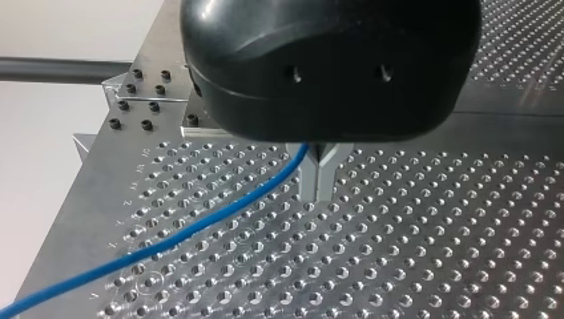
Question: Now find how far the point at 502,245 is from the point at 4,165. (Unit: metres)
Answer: 0.438 m.

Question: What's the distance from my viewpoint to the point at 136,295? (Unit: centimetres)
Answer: 26.3 cm.

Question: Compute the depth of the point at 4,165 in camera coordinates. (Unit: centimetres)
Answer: 37.9 cm.

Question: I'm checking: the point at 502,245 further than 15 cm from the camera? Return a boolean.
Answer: True

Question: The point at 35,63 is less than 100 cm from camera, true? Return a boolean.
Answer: True

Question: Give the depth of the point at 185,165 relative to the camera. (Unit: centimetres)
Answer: 35.0 cm.

